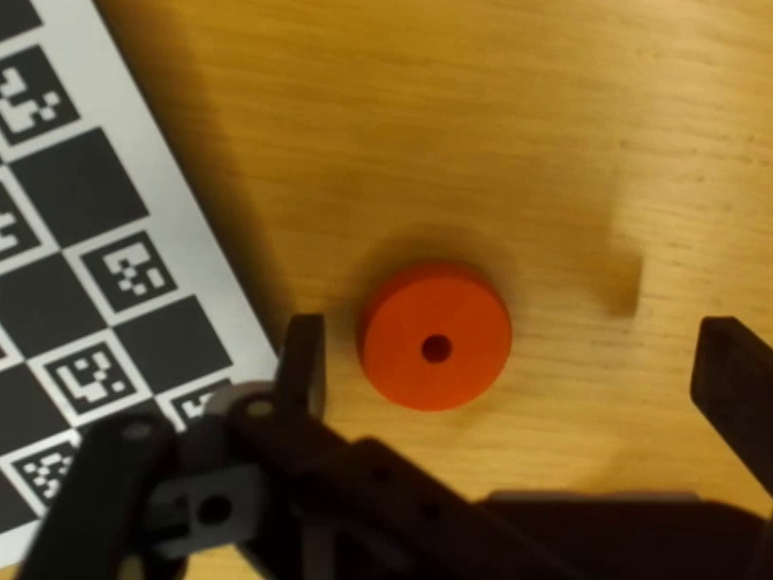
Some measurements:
From the viewpoint of the camera, is the black-and-white checkered board at [12, 305] to the right or left of the orange disc at [435, 331]?
Left.

is the orange disc at [435, 331] less than 0.07m across
Write 1 for yes and 0 for no.
1

